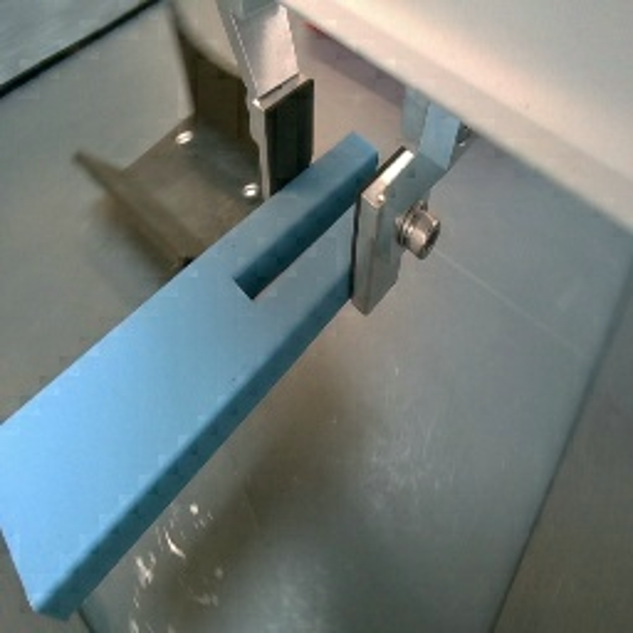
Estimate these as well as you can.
In this image, the depth of the spot at pixel <532, 97> is roughly 2.4 in.
The distance between the lens and the spot at pixel <213, 100> is 11.8 in.
The spot at pixel <233, 293> is at a depth of 5.1 in.
The camera's distance to the spot at pixel <218, 498> comes out to 7.9 in.
The vector from the spot at pixel <213, 100> to the spot at pixel <485, 579> has a length of 11.6 in.
The z-distance from the camera to the spot at pixel <409, 194> is 4.8 in.
Looking at the spot at pixel <515, 367> and the spot at pixel <485, 579>, the one further back is the spot at pixel <515, 367>.
